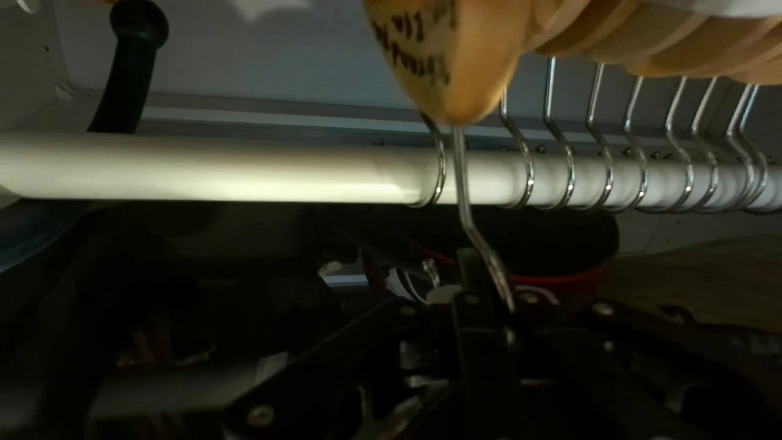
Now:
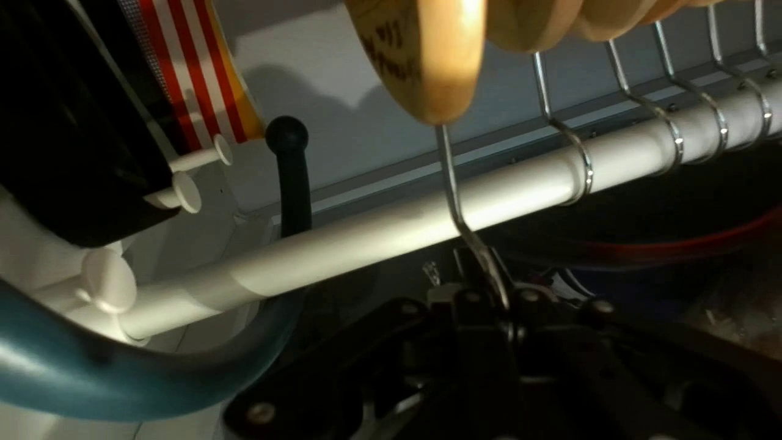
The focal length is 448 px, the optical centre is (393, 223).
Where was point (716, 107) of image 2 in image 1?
[572, 164]
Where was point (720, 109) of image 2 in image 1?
[574, 167]
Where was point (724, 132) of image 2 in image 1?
[570, 188]
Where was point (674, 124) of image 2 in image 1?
[532, 165]
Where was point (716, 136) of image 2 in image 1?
[563, 190]
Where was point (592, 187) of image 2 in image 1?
[440, 197]
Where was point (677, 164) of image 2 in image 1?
[522, 204]
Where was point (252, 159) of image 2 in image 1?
[103, 28]
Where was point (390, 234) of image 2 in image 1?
[213, 173]
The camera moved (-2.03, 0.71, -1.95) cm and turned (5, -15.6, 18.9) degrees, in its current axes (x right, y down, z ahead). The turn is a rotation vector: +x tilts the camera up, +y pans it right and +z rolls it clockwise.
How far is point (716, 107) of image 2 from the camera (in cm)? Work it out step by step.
Match in image 1: (572, 164)
Lens distortion: small
With the camera's turn undone = (572, 164) rotated by (-5, 15.6, -18.9) degrees = (700, 113)
Shift in x = 700 - 716 = -16 px
Pixels from centre = 700 - 393 = 307 px
Depth = (focal length · move right - pixels from centre · move ahead) / shift = (448 · (-2.03) - 307 · (-1.95)) / (-16) = (-909.44 - (-598.65)) / (-16) = -310.79 / (-16) = 19.4 cm
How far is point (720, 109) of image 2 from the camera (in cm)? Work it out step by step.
Match in image 1: (574, 167)
Lens distortion: small
With the camera's turn undone = (574, 167) rotated by (-5, 15.6, -18.9) degrees = (704, 115)
Shift in x = 704 - 720 = -16 px
Pixels from centre = 704 - 393 = 311 px
Depth = (focal length · move right - pixels from centre · move ahead) / shift = (448 · (-2.03) - 311 · (-1.95)) / (-16) = (-909.44 - (-606.45)) / (-16) = -302.99 / (-16) = 18.9 cm
